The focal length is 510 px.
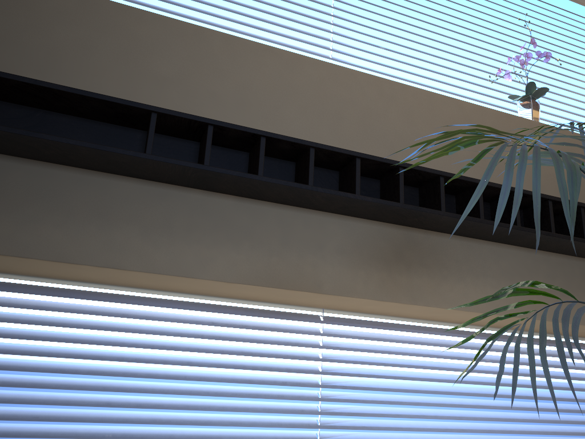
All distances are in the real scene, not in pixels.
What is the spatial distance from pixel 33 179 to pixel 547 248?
7.84ft

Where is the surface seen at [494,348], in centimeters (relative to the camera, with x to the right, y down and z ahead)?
(112, 64, 280)

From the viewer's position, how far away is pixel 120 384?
6.89 ft

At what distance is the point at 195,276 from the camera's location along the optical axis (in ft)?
6.44

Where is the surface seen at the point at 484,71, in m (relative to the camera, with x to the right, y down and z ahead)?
(1.27, -1.07, 3.35)

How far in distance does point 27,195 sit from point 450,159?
6.35 feet

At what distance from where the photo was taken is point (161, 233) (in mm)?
1961

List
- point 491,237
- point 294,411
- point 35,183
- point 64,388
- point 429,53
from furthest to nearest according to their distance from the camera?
point 429,53
point 491,237
point 294,411
point 64,388
point 35,183

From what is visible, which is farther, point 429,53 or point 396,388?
point 429,53

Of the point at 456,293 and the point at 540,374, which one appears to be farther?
the point at 540,374

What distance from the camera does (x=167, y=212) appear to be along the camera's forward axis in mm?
1989

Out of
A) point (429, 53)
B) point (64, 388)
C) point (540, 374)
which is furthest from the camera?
point (429, 53)

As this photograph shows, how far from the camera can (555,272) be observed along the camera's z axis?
264 centimetres

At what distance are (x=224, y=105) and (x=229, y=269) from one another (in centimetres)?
73

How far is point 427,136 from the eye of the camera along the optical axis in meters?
2.57

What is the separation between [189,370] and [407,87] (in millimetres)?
1748

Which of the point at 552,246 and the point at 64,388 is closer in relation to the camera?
the point at 64,388

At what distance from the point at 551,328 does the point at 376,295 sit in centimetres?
121

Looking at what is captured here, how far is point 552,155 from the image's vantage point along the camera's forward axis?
0.87m

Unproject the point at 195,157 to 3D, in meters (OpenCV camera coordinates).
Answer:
(-0.40, -0.31, 2.06)

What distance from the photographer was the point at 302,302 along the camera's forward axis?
7.78 feet

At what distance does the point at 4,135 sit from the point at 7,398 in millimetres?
997

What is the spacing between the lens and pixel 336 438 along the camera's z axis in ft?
7.73
